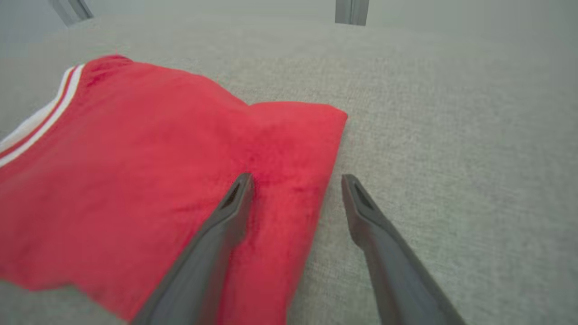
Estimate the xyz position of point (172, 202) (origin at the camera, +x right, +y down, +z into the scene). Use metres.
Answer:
(-0.057, 0.020, 0.108)

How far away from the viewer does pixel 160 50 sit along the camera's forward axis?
0.251 meters

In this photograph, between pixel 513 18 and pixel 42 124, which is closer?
pixel 42 124

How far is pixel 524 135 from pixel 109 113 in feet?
0.858

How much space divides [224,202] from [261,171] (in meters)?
0.032

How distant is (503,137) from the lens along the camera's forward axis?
0.131 m

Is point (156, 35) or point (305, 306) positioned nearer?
point (305, 306)

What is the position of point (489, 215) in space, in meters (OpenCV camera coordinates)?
(0.095, 0.025, 0.104)

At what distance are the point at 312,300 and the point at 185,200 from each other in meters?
0.073

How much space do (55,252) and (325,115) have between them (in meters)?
0.152

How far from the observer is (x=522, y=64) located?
7.38 inches

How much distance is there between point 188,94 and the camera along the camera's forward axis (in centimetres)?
14.4

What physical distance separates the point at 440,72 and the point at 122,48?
1.162 feet

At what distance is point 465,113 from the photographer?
0.146 m

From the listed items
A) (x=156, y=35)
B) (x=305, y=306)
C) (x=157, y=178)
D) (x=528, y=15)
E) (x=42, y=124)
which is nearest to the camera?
(x=305, y=306)

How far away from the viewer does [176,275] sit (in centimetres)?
6.0

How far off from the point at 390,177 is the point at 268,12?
0.616 metres

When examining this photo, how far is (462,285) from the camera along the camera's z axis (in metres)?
0.089

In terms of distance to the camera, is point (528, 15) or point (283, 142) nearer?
point (283, 142)

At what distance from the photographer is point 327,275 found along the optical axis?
0.095m

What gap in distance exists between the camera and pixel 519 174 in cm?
11.5

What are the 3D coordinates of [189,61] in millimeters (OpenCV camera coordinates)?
(-104, -104, 226)

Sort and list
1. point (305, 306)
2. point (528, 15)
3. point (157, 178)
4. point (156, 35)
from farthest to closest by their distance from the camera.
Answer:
point (528, 15) > point (156, 35) > point (157, 178) > point (305, 306)
